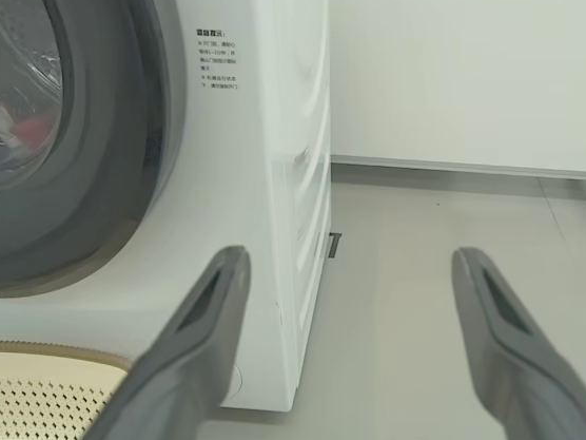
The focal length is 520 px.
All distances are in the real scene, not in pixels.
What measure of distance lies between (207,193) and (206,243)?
0.05 metres

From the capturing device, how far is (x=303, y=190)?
0.59 metres

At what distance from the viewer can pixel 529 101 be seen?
939mm

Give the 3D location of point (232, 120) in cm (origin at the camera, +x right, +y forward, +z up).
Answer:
(-4.8, 41.9, 7.8)

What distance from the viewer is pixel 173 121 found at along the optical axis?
39.5 centimetres

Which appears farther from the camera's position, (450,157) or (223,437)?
(450,157)

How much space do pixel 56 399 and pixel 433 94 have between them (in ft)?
2.56

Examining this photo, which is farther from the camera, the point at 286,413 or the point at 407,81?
the point at 407,81

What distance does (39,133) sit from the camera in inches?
20.76

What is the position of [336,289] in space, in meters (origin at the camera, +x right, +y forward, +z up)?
(0.071, 0.846, -0.112)

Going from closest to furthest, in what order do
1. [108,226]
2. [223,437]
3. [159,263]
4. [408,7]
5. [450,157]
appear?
[108,226]
[159,263]
[223,437]
[408,7]
[450,157]

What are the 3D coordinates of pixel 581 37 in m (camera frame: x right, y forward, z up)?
(0.487, 0.864, 0.311)

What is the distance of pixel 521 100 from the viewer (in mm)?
941

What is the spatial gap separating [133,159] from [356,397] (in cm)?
42.3

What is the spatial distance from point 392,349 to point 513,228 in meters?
0.41

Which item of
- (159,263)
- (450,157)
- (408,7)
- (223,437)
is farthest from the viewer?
(450,157)

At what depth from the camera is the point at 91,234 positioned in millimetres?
438

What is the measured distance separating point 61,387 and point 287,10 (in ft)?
1.49

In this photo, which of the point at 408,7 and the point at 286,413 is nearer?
the point at 286,413

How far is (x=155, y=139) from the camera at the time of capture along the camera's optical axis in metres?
0.39

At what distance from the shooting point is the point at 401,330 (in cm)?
75.7

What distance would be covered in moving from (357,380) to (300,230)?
23.5 cm

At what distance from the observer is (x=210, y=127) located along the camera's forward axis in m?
0.42
